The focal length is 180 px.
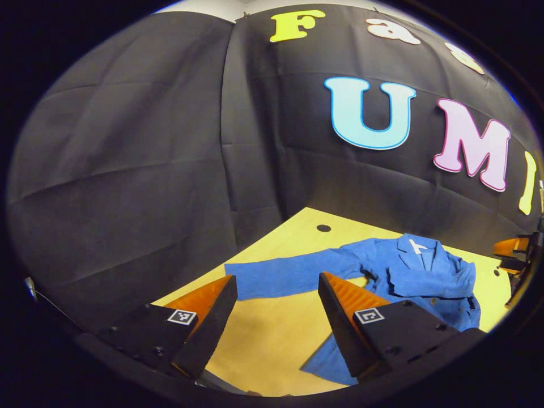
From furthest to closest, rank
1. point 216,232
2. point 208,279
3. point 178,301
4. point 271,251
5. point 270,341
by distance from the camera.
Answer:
point 216,232
point 271,251
point 208,279
point 270,341
point 178,301

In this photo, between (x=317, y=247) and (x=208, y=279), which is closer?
(x=208, y=279)

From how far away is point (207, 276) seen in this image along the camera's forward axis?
390 mm

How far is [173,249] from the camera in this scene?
2.189 feet

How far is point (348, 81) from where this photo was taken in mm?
454

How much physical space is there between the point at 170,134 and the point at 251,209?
0.538 m

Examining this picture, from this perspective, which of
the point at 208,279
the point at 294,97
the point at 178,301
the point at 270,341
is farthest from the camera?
the point at 294,97

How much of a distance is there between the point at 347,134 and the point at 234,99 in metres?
0.510

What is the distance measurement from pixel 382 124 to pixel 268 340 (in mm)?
714

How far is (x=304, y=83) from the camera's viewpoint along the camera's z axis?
55.5cm

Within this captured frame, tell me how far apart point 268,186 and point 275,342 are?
0.727 meters

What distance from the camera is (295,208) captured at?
82.6 cm

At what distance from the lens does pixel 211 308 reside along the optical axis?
0.087 metres

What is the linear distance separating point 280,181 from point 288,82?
0.508 meters

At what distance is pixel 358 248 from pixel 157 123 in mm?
849

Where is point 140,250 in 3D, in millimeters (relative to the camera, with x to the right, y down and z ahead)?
(-524, 202, 560)

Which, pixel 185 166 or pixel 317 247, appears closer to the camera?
pixel 317 247

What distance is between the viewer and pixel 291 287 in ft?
1.194

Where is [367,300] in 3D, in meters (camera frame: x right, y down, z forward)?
(0.059, 0.068, 0.086)

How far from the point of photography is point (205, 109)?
2.035 feet

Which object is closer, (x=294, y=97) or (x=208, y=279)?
(x=208, y=279)

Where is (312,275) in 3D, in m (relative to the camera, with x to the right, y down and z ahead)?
(0.097, 0.195, 0.398)

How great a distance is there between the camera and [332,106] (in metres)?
0.538
